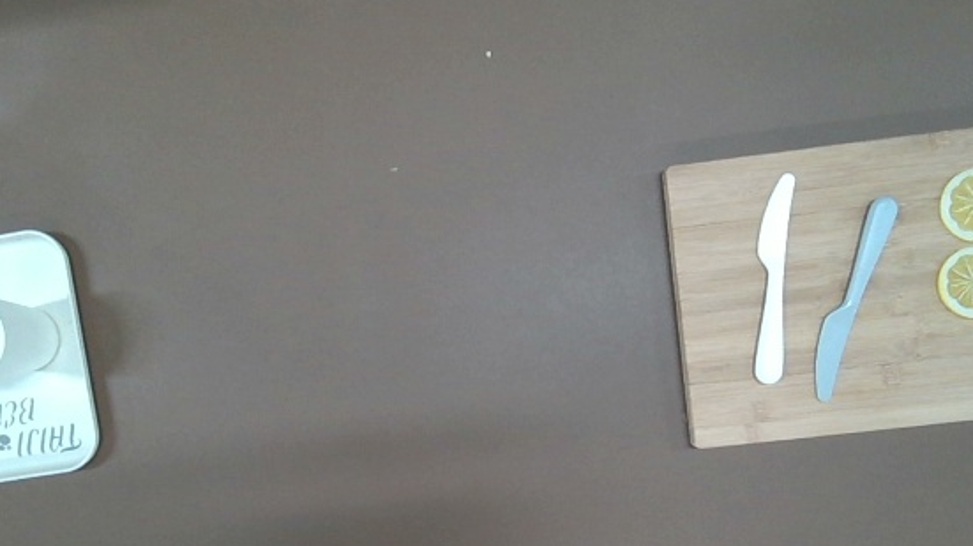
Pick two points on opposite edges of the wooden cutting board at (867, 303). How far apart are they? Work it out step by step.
Physical span ≈ 23.8 cm
Opposite edges: (851, 143), (881, 428)
Span in pixels = √((881 − 851)² + (428 − 143)²) = 287 px
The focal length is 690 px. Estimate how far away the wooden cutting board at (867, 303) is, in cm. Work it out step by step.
Depth = focal length × physical span / span in pixels = 690 × 23.8 / 287 = 57.2 cm
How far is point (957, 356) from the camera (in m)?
0.561
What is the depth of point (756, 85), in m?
0.573
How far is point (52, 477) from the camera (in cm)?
62.6
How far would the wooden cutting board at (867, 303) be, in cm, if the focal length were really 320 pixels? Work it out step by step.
Depth = focal length × physical span / span in pixels = 320 × 23.8 / 287 = 26.5 cm
